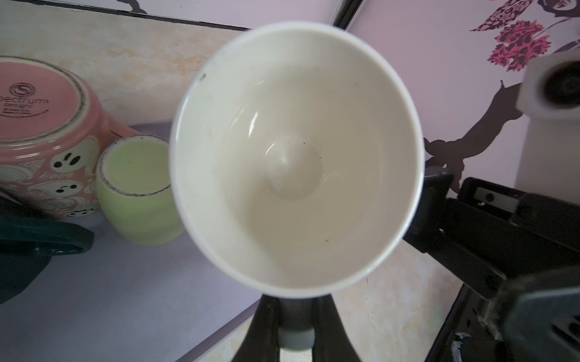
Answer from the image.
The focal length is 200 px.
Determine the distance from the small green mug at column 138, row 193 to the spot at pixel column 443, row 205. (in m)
About 0.241 m, straight-line.
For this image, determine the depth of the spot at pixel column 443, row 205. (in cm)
Around 16.4 cm.
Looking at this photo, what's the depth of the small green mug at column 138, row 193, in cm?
Approximately 15.6 cm.
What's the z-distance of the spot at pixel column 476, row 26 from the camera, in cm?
I'd say 45.0 cm.
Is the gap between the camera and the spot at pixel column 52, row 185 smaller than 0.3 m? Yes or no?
Yes.
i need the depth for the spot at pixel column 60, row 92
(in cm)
It's 14.8 cm away.
